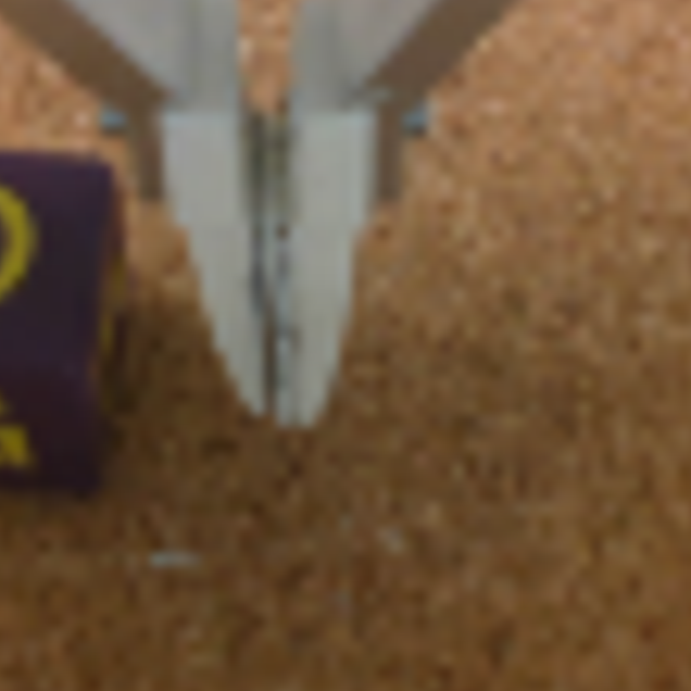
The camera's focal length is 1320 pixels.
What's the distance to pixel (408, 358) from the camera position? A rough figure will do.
In this image, the depth of pixel (408, 358) is roughly 8 in.
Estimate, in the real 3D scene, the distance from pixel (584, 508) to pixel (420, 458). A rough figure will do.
A string stretched from pixel (584, 508) to pixel (420, 458) would measure 1 in.
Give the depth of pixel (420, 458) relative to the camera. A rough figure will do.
The distance between the lens and pixel (420, 458) is 8 in.
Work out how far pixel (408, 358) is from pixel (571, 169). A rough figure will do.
The vector from pixel (408, 358) to pixel (571, 169) has a length of 2 in.
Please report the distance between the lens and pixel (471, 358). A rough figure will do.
Pixel (471, 358) lies at roughly 8 in from the camera.
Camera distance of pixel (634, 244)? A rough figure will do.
The camera sees pixel (634, 244) at a depth of 9 in.
